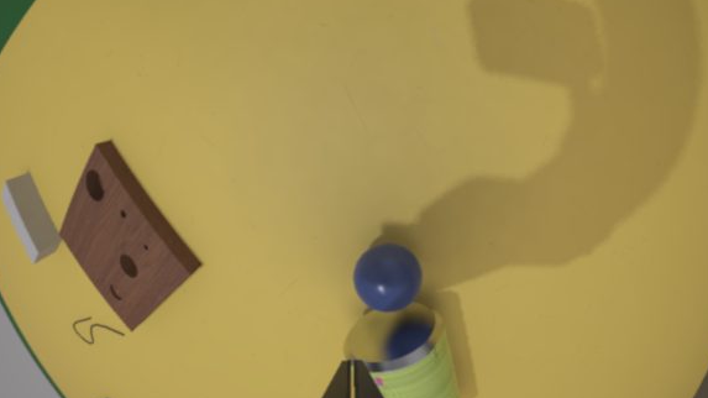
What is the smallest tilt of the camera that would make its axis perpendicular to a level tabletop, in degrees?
20
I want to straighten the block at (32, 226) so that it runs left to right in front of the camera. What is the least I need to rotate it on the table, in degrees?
57
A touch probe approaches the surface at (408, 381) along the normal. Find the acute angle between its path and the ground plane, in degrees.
75
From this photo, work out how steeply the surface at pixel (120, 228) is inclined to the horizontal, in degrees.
0
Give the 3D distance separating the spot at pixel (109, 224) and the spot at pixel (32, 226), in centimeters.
16
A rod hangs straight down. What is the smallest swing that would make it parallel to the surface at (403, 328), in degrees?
0
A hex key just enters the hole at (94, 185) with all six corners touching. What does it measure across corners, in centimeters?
3
